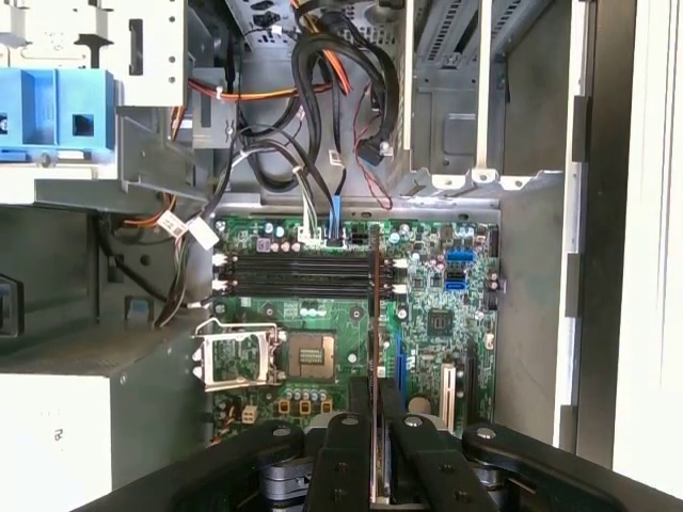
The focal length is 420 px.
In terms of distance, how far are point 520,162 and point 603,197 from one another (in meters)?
0.13

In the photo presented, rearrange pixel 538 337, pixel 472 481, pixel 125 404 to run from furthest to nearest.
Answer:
pixel 538 337
pixel 125 404
pixel 472 481

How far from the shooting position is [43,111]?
0.689 ft

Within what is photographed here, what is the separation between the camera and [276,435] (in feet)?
0.35

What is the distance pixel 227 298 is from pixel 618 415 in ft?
0.93

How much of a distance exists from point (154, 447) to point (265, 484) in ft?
0.71

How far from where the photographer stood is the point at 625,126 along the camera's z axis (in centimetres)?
19.5

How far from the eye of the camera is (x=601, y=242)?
200 mm

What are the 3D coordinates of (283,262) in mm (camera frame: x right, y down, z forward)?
(-49, 2, 354)

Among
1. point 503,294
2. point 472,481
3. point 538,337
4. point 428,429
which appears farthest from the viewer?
point 503,294

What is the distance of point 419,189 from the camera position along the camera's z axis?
0.28 m

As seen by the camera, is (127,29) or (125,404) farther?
(125,404)

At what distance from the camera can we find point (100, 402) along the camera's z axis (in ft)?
0.74

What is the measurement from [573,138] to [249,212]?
254mm

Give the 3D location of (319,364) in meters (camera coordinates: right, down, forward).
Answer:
(-0.019, 0.089, 0.363)

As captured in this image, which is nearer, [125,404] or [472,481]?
[472,481]

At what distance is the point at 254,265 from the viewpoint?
1.165 feet

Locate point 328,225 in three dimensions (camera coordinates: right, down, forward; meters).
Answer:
(-0.012, -0.029, 0.351)

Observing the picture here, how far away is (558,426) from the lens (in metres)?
0.21

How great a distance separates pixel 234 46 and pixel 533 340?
0.31m

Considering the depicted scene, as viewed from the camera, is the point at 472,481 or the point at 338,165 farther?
the point at 338,165

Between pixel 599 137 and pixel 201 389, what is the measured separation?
33.9 centimetres

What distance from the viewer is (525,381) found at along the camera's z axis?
0.31 meters
